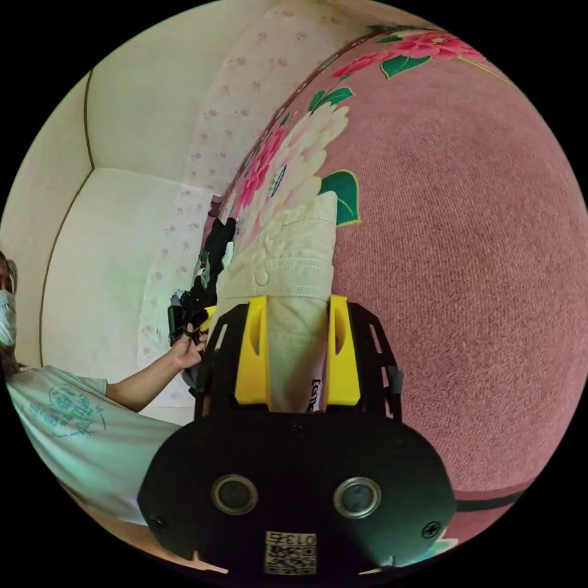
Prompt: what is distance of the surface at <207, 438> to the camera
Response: 4.0 cm

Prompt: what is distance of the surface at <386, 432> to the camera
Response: 4.2 cm

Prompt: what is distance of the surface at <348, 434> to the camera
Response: 4.3 cm

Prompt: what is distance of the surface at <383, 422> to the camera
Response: 4.5 cm

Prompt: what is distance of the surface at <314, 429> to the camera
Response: 4.5 cm

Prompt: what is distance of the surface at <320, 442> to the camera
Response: 4.1 cm

